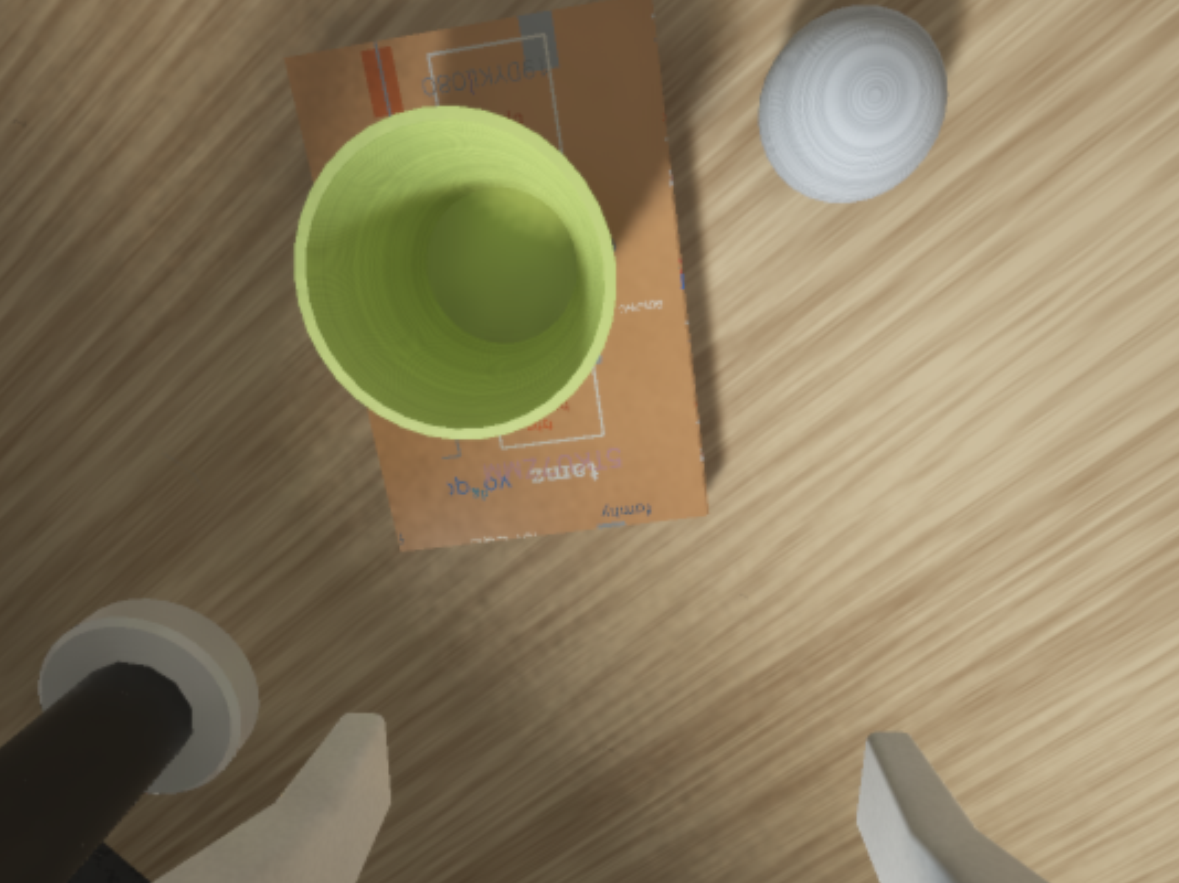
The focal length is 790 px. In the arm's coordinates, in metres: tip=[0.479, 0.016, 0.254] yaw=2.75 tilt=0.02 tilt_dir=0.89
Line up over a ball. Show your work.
Ball: at (853, 104)
Going straight down, the gripper lands at: (632, 426)
Gap right in the image ≈ 0.062 m
Gap up in the image ≈ 0.104 m
Image right, in the arm's axes = (cos(yaw), sin(yaw)) = (cos(2.75), sin(2.75)) = (-0.924, 0.382)
Image up, in the arm's axes = (-sin(yaw), cos(yaw)) = (-0.382, -0.924)
Move = gap right · image right + gap up · image up = 0.062 · (-0.924, 0.382) + 0.104 · (-0.382, -0.924) = (-0.097, -0.072) m
Goal = tip + move = (0.479, 0.016) + (-0.097, -0.072) = (0.382, -0.056) m
Length of the move = √((-0.097)² + (-0.072)²) = 0.121 m
Lined up before moving (within 0.02 m)? 0.121 ≥ 0.02, so no
